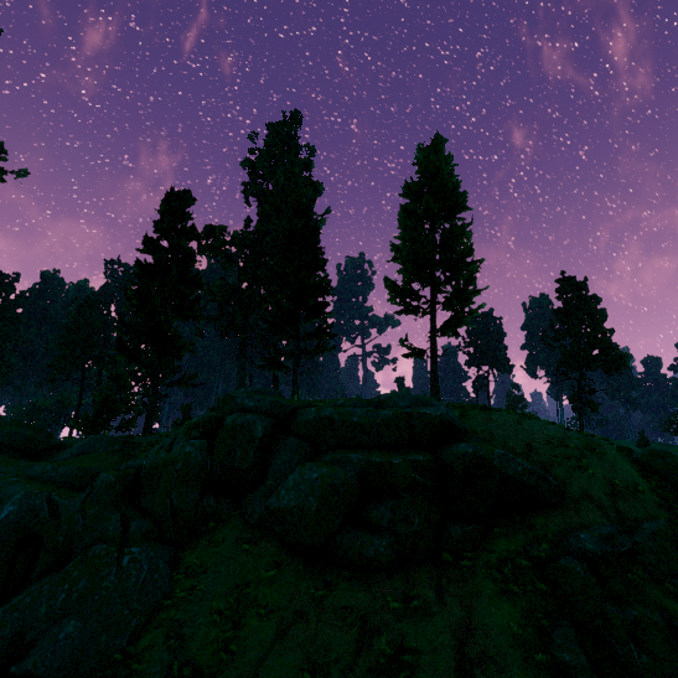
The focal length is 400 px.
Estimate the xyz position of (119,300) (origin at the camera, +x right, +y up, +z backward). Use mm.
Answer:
(-40482, 6678, -76645)

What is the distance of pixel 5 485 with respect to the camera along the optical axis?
14.2 meters

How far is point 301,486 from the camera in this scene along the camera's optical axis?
34.9 ft

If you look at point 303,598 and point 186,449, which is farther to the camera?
point 186,449

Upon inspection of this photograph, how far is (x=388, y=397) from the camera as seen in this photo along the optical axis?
14.5 m

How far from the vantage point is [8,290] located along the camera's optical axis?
215 ft

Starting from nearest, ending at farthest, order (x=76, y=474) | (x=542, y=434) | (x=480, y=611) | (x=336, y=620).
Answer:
(x=480, y=611) → (x=336, y=620) → (x=542, y=434) → (x=76, y=474)

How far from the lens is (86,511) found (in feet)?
43.8

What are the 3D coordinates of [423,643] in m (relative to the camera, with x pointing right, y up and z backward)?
(1.82, -6.55, -8.01)

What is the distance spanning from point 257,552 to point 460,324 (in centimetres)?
1380

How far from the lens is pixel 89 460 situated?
16.7 metres

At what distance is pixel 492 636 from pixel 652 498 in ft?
23.6

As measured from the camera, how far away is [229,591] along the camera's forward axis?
34.2 feet

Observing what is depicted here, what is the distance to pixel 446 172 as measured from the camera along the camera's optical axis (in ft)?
75.5

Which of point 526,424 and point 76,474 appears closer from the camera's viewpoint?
point 526,424

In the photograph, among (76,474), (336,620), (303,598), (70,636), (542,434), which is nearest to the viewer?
(336,620)

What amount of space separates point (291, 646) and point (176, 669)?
9.57 feet

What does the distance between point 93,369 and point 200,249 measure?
3391 centimetres

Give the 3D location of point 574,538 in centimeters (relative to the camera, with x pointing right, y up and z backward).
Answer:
(590, -502, -932)

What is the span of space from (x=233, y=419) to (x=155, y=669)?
6.80 metres

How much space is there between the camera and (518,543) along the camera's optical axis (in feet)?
30.9

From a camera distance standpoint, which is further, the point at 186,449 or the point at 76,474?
the point at 76,474

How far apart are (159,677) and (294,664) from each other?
3.44 meters
